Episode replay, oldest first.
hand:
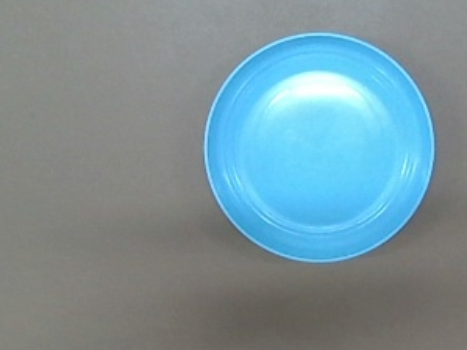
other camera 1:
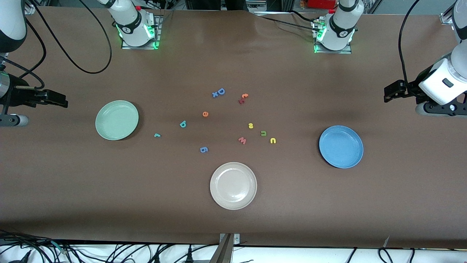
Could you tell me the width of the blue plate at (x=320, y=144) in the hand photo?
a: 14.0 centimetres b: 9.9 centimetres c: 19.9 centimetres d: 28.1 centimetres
c: 19.9 centimetres
